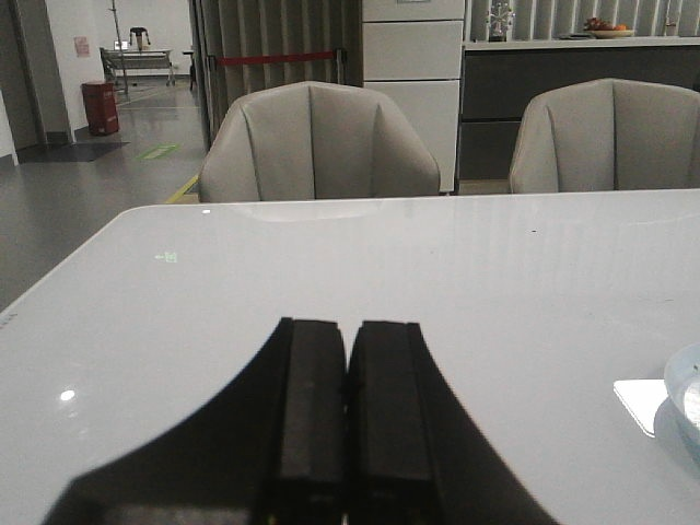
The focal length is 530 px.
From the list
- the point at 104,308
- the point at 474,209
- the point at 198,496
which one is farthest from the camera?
the point at 474,209

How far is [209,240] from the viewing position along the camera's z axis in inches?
29.62

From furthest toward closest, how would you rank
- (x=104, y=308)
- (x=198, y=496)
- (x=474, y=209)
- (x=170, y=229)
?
(x=474, y=209) > (x=170, y=229) > (x=104, y=308) > (x=198, y=496)

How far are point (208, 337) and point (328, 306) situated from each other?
4.86 inches

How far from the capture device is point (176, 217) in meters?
0.850

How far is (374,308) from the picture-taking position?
0.546 m

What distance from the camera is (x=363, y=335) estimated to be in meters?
0.110

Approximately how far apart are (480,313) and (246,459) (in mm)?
487

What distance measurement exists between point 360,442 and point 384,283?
526 mm

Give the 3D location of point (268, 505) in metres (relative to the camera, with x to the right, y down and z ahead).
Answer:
(-0.010, 0.034, 0.068)

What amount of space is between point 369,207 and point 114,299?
1.386 ft

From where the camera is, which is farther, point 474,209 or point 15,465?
point 474,209

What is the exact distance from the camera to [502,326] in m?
0.510

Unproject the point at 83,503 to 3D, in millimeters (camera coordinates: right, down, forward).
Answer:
(-30, 30, 60)

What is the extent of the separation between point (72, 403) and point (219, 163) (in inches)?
27.79

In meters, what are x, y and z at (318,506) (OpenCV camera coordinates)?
(-0.004, 0.035, 0.071)

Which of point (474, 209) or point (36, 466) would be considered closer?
point (36, 466)

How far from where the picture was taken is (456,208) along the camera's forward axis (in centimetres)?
86.1

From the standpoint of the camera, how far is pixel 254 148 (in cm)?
113.6

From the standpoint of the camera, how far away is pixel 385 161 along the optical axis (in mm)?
1141

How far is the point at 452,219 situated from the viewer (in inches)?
31.90

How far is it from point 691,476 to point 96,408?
41.1 cm

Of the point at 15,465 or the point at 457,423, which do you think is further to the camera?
the point at 15,465
